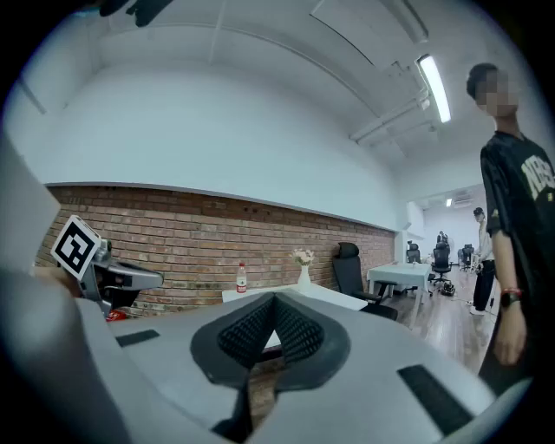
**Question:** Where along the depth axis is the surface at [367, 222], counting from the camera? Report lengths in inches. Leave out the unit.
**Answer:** 59.8

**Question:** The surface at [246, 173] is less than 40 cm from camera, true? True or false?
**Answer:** false

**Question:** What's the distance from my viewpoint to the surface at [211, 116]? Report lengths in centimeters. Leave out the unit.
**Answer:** 80.2

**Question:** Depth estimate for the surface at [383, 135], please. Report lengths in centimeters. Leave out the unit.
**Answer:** 169.6

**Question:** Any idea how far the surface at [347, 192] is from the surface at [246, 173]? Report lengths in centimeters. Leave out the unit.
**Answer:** 113.9

